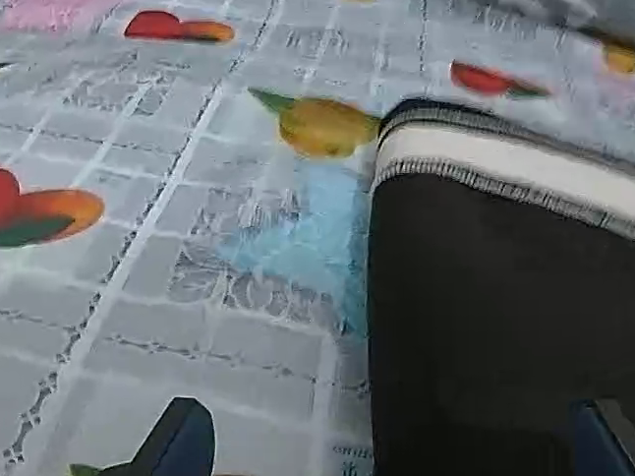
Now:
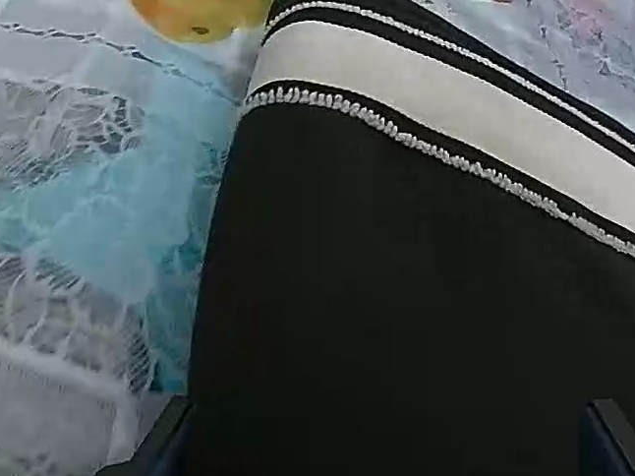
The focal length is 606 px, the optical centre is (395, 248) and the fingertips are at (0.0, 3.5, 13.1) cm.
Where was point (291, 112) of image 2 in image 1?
[406, 180]
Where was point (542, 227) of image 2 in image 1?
[594, 234]
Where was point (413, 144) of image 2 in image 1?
[486, 193]
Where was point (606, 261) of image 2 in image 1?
out of view
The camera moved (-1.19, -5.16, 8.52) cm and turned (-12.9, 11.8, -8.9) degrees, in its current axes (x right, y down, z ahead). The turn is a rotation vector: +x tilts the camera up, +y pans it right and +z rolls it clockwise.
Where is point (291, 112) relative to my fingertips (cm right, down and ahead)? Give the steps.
In image 1: (406, 180)
Lens distortion: small
Without the rotation = (406, 180) rotated by (12.9, -11.8, 8.9) degrees = (299, 26)
Shift in y = 26 − 112 = -86 px
Pixels from centre = 26 − 248 = -222 px
Depth = (focal length × move down − pixels from centre × move ahead) / shift = (606 × (-5.16) − (-222) × 8.52) / (-86) = (-3126.96 − (-1891.44)) / (-86) = -1235.52 / (-86) = 14.4 cm
Right of the camera = (x − centre x) × depth / focal length = (291 − 395) × 14.4 / 606 = -2.5 cm
Down from the camera = (y − centre y) × depth / focal length = (112 − 248) × 14.4 / 606 = -3.2 cm
Offset = (right, down, depth) − fingertips = (-2.5, -3.2, 14.4) − (0.0, 3.5, 13.1) = (-2.5, -6.7, 1.3) cm
Would the fingertips close on that exact spot? no
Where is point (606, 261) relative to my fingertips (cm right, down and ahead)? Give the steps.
In image 1: out of view, so can't triangulate
Depth by eye ≈ 16.7 cm
Right of the camera ≈ 6.1 cm
Down from the camera ≈ 0.4 cm
Offset = (right, down, depth) − fingertips = (6.1, 0.4, 16.7) − (0.0, 3.5, 13.1) = (6.1, -3.1, 3.6) cm
Would the fingertips close on that exact spot? no
